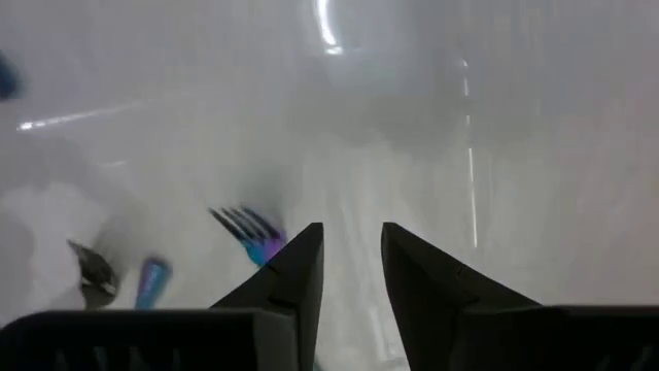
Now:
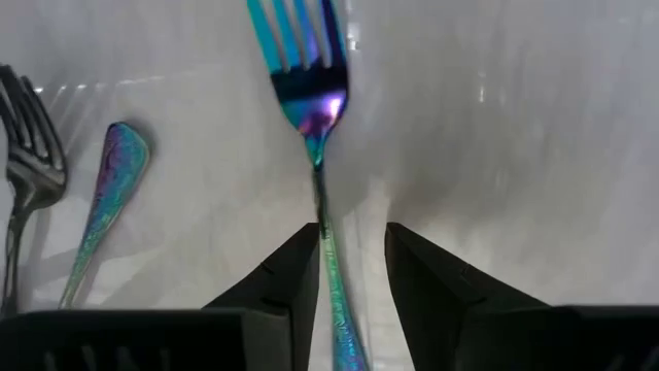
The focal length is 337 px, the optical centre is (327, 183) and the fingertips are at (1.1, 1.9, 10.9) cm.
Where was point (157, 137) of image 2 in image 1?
[172, 266]
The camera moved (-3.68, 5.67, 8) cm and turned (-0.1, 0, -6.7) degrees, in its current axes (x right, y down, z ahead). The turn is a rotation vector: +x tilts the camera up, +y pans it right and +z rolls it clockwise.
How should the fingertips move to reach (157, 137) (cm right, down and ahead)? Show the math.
Match in image 1: (172, 266)
Lens distortion: small
Corrected for the turn = (172, 266) rotated by (0.1, 0, 6.7) degrees = (163, 247)
Parallax in y = 247 - 137 = 110 px
Pixels from centre = 247 - 183 = 64 px
Depth = (focal length * move down - pixels from centre * move ahead) / parallax = (337 * 5.67 - 64 * 8) / 110 = (1910.79 - 512) / 110 = 1398.79 / 110 = 12.7 cm
Right of the camera = (x - centre x) * depth / focal length = (157 - 327) * 12.7 / 337 = -6.4 cm
Down from the camera = (y - centre y) * depth / focal length = (137 - 183) * 12.7 / 337 = -1.7 cm
From the fingertips = (right, down, depth) - fingertips = (-6.4, -1.7, 12.7) - (1.1, 1.9, 10.9) = (-7.5, -3.6, 1.8) cm
If I closed now, would that point be between the fingertips? no
